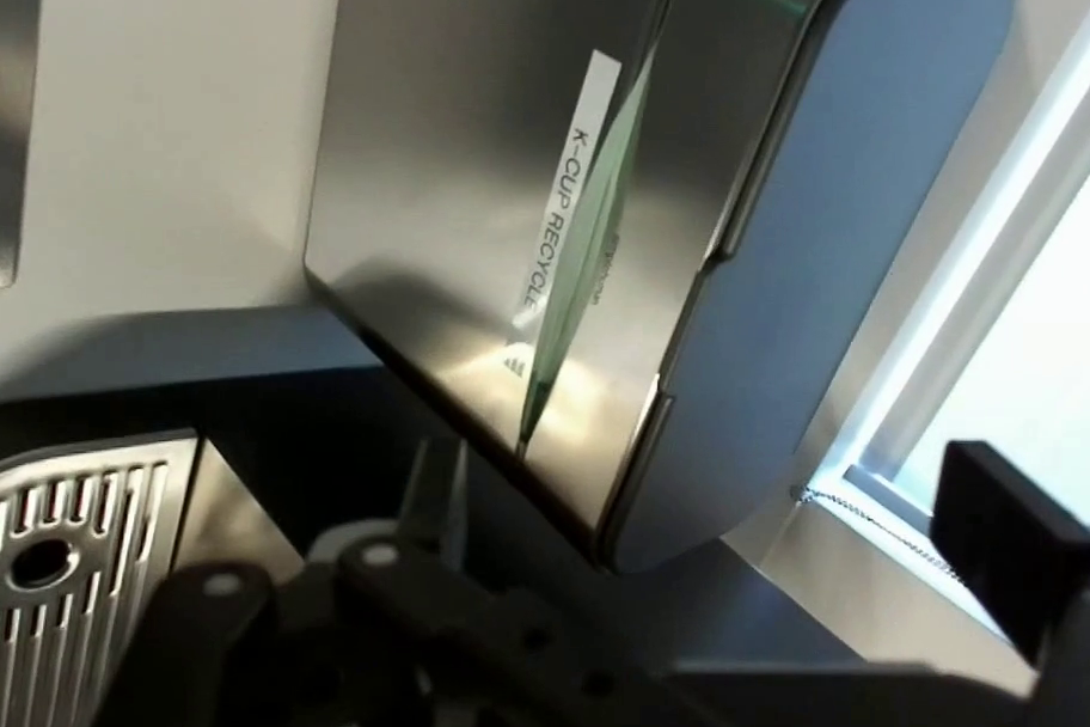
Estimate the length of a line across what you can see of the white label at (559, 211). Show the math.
Real span ≈ 11.9 cm
Edges: (511, 369), (608, 55)
Span in the image = sqrt((608 - 511)^2 + (369 - 55)^2) = 329 px
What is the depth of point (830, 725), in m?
0.088
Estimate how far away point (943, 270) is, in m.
0.817
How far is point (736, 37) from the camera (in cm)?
24.5
